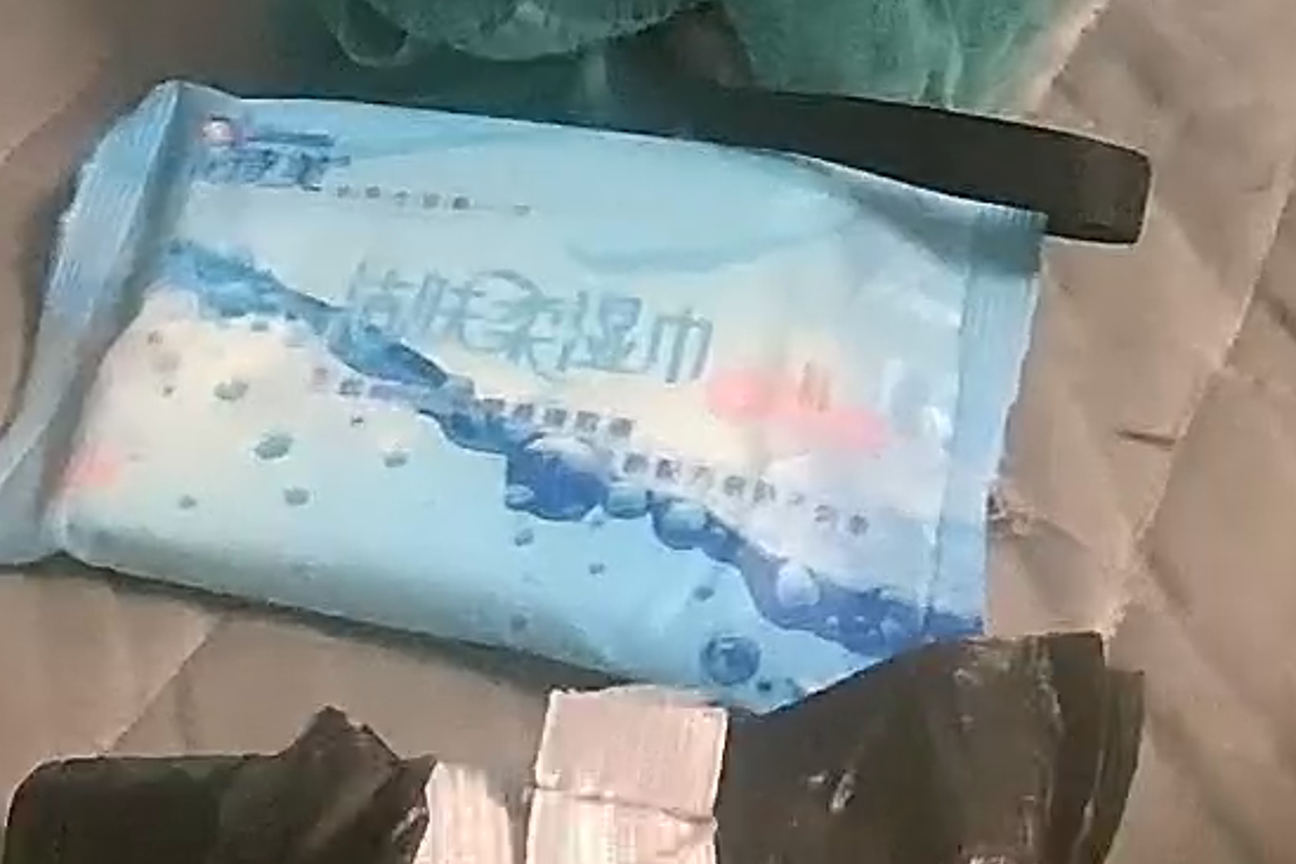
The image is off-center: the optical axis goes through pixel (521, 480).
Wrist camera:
Question: Relative to the camera, where is the light-blue wipes packet? Axes are x right, y down, z forward; units are cm.
Answer: (1.5, -1.0, 18.8)

